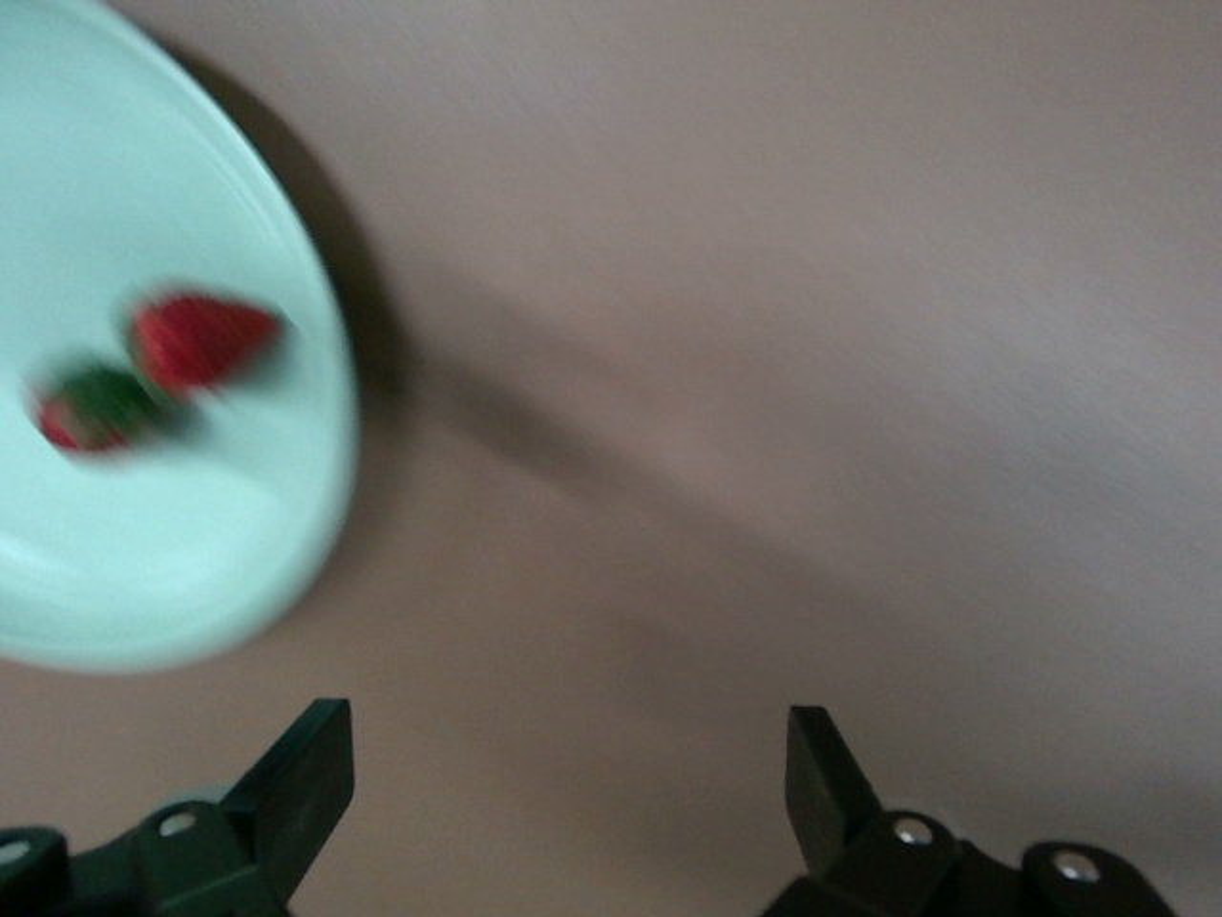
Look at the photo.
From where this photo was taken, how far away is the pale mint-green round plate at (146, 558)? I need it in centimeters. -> 24.6 cm
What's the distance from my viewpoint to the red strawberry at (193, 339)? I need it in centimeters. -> 19.4 cm
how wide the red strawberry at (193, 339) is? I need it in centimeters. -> 3.3 cm
